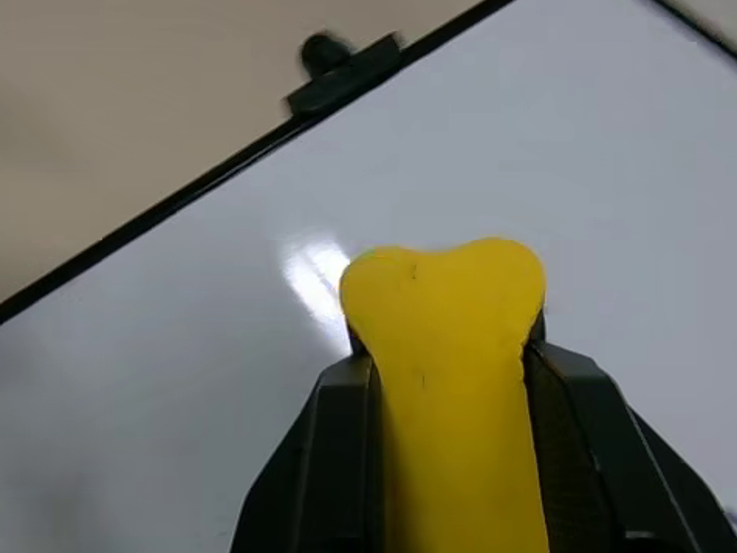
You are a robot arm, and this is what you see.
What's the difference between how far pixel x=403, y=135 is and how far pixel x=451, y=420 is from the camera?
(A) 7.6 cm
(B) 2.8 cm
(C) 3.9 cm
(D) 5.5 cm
(D)
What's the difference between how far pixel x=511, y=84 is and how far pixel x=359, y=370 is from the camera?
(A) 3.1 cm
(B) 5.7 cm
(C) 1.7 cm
(B)
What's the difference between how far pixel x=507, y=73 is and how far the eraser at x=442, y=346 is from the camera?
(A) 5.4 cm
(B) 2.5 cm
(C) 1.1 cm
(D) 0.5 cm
(A)
